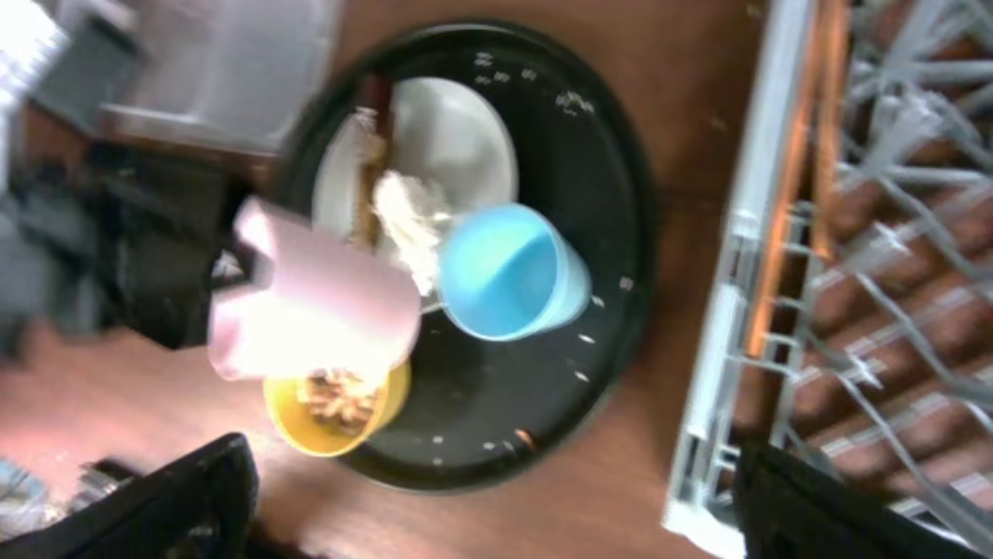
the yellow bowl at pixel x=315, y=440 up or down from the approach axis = down
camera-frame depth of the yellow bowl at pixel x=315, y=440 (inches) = 15
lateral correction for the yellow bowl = left
